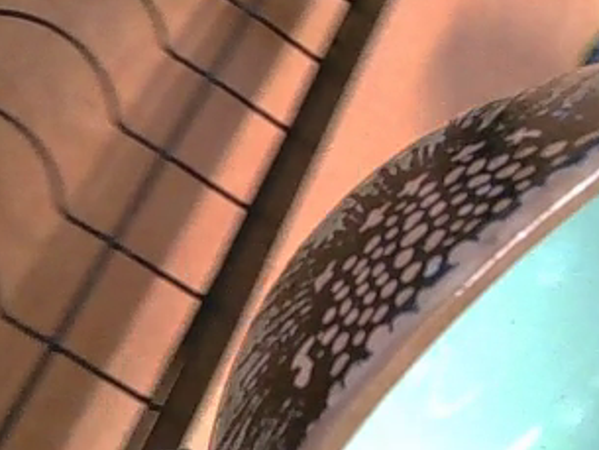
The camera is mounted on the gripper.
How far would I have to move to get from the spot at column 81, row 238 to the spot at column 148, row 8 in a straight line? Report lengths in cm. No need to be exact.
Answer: 10 centimeters.
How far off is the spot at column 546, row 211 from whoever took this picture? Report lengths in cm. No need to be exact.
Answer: 6 centimeters.
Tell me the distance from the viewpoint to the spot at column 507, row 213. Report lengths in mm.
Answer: 63 millimeters.
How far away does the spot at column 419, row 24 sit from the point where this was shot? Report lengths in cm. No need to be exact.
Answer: 35 centimeters.
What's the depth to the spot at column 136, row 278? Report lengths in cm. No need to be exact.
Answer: 25 centimeters.
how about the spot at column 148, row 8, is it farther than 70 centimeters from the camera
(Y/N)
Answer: N.
